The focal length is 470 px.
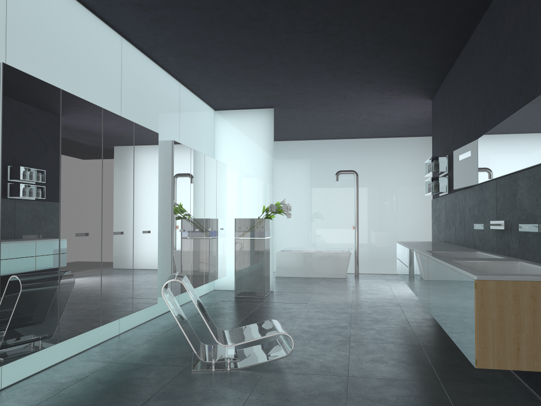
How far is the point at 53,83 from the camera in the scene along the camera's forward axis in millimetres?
4612

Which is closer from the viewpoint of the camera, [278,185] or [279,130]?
[279,130]

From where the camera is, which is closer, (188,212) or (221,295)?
(188,212)

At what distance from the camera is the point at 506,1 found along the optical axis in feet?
15.0

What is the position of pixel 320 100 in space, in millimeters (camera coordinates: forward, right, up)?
(9080, 978, 2190)

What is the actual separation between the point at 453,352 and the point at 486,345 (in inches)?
97.0

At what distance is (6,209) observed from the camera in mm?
3446

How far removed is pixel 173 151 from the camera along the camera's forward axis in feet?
21.7

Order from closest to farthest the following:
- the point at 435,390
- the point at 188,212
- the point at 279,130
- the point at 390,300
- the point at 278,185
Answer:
the point at 435,390 < the point at 188,212 < the point at 390,300 < the point at 279,130 < the point at 278,185

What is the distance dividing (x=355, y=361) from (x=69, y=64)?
4247 mm

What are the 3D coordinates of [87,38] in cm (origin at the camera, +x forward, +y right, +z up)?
(520, -203, 194)

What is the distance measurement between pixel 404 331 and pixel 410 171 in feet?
24.8

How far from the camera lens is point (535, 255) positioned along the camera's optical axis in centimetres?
379

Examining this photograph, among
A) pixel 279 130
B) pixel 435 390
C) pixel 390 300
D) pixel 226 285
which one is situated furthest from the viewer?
pixel 279 130

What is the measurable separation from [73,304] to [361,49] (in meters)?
4.84

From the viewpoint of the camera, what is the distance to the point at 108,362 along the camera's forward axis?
185 inches

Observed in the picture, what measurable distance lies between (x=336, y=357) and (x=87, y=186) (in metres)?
3.04

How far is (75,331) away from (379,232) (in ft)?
32.5

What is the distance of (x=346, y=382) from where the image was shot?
4123 millimetres

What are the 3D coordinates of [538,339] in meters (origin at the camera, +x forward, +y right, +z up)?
(2.76, 1.58, -0.75)

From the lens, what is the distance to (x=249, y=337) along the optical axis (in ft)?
15.2

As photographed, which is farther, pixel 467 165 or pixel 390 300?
pixel 390 300

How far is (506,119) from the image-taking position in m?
4.47
